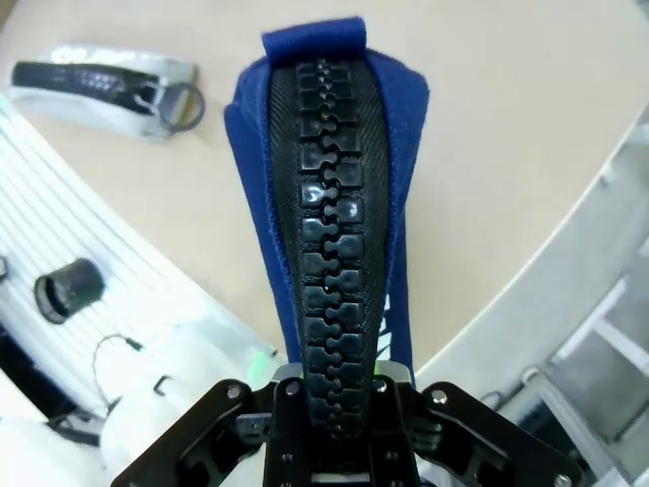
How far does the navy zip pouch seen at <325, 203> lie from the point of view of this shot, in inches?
3.0 inches
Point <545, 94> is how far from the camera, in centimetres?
30.3 centimetres
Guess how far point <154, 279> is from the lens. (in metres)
0.521 metres
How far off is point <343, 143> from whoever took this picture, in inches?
3.0 inches
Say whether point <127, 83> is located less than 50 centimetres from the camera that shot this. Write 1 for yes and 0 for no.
1
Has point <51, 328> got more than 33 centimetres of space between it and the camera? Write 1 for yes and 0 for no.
1
